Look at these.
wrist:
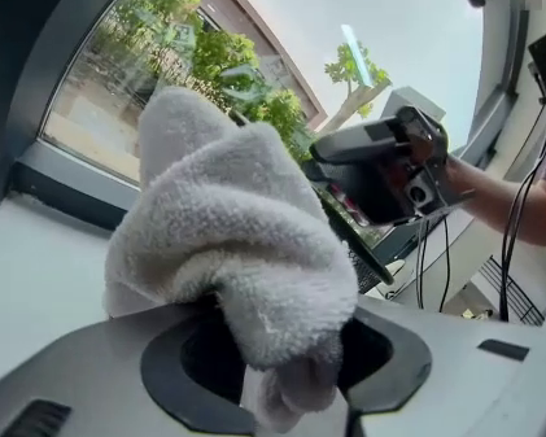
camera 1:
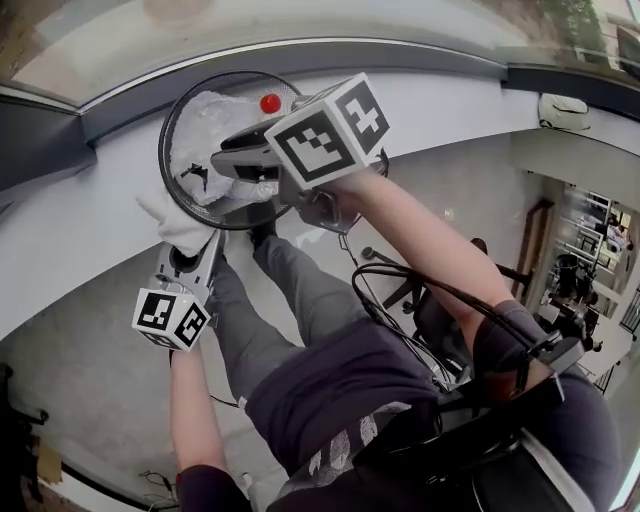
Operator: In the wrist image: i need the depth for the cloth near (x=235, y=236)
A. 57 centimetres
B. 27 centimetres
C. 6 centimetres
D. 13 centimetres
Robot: C
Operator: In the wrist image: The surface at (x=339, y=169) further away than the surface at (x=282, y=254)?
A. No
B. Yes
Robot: B
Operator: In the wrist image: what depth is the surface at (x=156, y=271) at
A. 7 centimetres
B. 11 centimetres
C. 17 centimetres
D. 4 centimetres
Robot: A
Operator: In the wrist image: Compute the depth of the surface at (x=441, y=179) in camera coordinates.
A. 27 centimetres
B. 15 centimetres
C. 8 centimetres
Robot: B
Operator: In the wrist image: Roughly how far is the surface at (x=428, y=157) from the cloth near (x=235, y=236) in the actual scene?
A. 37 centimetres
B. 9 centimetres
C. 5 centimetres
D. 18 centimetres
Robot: D
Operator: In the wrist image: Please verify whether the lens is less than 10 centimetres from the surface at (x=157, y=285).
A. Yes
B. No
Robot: A
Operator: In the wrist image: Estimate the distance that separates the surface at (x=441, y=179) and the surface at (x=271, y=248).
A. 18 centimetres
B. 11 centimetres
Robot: A
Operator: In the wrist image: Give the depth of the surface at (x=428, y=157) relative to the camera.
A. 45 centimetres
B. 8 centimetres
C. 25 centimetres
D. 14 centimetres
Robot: D
